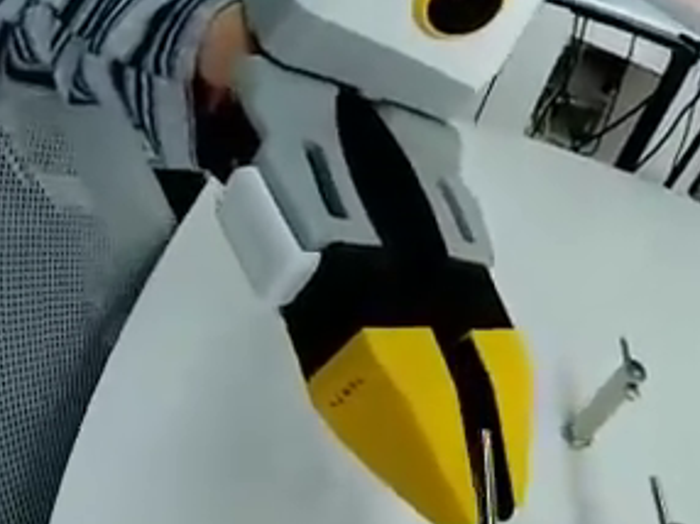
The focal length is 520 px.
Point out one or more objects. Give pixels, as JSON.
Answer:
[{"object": "thin cotter pin", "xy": [490, 520]}]

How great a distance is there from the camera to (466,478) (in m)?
0.097

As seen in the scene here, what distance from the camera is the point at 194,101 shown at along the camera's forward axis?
0.176 meters

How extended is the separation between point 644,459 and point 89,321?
0.328 metres

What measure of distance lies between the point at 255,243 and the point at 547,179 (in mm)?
401

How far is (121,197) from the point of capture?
29.5cm

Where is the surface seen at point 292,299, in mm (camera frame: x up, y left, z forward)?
(-8, 13, 115)

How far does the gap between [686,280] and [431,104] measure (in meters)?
0.349

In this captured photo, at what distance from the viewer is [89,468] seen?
202mm

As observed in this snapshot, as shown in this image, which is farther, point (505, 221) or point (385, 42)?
point (505, 221)

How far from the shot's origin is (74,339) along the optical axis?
0.851ft

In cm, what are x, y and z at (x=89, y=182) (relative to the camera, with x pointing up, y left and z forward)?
(5.3, 15.3, 27.3)

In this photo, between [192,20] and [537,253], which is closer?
[192,20]

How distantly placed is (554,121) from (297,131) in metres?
2.474

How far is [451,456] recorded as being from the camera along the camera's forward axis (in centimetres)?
9.8

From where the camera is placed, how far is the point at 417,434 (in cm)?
9.7

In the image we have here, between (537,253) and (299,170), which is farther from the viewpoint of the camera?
(537,253)

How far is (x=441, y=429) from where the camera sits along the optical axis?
0.099m
